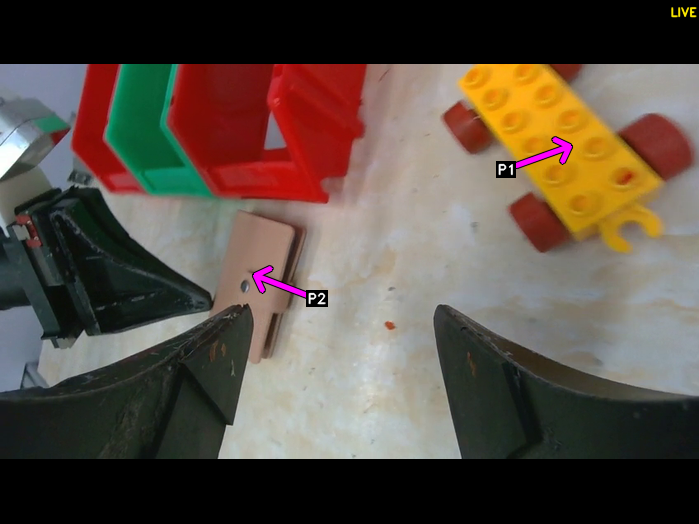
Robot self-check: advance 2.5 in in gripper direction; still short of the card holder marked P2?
yes

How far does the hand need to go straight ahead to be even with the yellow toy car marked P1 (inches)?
approx. 1.8 in

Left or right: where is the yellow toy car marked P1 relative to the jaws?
right

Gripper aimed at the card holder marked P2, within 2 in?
no

